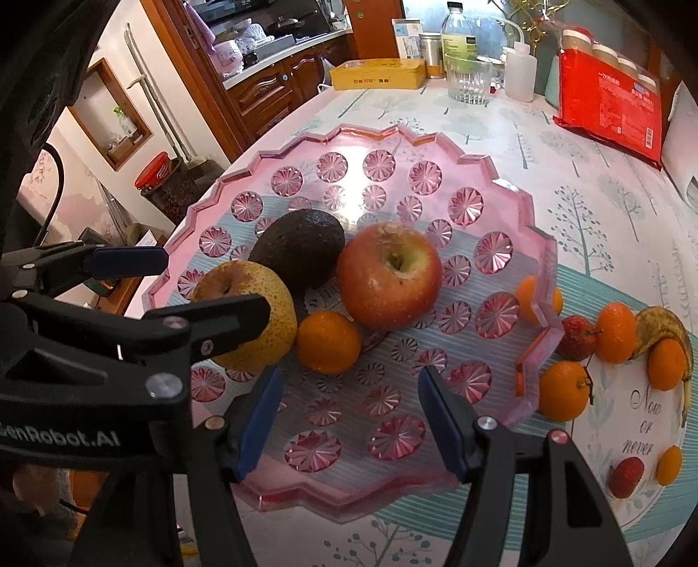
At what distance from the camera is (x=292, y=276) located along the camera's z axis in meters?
0.18

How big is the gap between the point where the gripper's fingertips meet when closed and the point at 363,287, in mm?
46

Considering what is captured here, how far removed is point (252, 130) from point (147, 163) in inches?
23.29

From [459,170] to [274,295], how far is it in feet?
0.51

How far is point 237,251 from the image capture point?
0.22 m

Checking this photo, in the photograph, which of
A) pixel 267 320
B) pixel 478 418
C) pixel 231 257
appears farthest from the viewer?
pixel 231 257

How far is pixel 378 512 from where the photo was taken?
0.433 feet

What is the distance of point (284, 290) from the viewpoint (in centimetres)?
15.2

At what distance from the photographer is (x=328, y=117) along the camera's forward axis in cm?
36.7

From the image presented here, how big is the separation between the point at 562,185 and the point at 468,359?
26.4 cm

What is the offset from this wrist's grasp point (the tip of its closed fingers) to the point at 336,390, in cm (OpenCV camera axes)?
(-1.0, 2.0, 3.1)

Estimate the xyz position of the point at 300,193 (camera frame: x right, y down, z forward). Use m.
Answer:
(-0.045, -0.098, 0.228)

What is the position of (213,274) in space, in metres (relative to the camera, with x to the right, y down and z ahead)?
(-0.083, -0.016, 0.146)

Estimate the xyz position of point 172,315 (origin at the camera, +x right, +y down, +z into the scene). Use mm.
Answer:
(-52, 4, 66)

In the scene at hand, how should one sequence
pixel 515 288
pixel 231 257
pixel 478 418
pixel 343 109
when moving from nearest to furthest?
pixel 478 418, pixel 515 288, pixel 231 257, pixel 343 109

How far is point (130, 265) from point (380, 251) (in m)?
0.15

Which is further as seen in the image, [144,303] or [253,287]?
[144,303]

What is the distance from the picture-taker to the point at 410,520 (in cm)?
12.5

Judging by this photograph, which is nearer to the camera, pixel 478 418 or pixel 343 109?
pixel 478 418

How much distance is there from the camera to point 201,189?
3.769 feet

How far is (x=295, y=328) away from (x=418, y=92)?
0.48 m

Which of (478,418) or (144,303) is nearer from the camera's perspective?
(478,418)

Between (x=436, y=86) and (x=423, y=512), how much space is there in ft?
2.05

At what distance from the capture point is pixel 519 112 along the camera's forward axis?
30.2 cm

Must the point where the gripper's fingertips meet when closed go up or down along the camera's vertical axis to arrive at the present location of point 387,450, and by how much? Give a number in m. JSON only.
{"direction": "down", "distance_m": 0.034}

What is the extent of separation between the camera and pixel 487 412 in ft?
0.32

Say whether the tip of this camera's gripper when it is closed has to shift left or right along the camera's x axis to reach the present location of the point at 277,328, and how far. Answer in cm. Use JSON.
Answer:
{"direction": "left", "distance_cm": 4.0}
